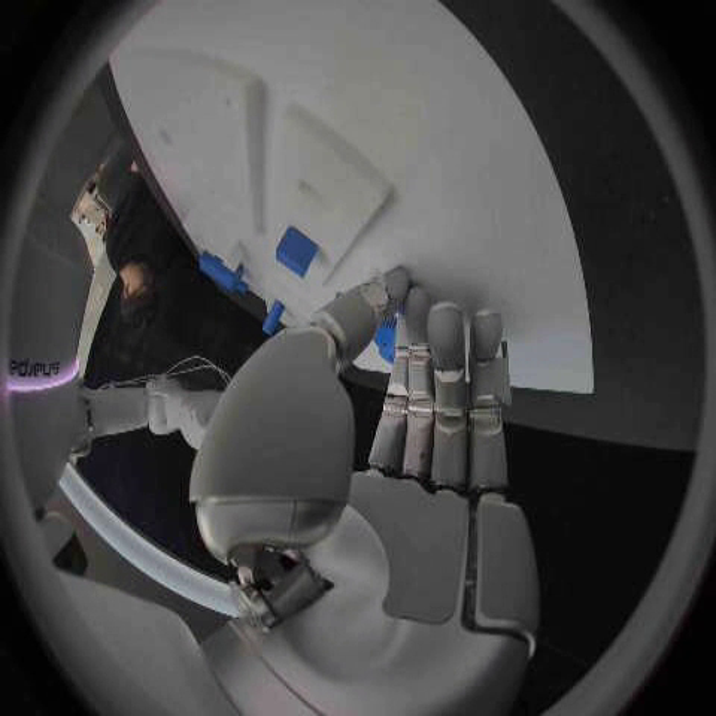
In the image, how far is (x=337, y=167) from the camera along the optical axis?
66 mm

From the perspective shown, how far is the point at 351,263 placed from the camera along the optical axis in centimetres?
13.1

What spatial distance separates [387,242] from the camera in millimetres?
100

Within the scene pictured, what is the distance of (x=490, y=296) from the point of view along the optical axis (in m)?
0.092

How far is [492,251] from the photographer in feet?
0.234

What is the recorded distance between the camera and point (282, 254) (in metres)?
0.108

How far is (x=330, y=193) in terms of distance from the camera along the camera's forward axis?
79mm

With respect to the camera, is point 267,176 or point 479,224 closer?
point 479,224

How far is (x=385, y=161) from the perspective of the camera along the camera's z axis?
6.4 cm

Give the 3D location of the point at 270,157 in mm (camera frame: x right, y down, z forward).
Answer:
(-47, -83, 78)

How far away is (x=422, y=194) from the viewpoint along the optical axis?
0.226 ft

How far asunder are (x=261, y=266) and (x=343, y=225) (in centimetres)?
16.0

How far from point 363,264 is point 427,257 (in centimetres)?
4.5

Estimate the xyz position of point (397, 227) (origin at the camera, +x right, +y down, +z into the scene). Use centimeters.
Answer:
(1.8, -5.0, 8.9)

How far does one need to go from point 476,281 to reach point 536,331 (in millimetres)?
46

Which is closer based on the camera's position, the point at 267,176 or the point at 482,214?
the point at 482,214

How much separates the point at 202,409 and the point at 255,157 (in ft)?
1.331

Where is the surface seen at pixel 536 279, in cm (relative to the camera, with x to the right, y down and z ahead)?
(7.9, -2.8, 6.7)

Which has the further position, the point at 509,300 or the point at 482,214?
the point at 509,300

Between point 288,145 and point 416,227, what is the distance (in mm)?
66

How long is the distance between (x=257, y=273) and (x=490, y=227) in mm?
259
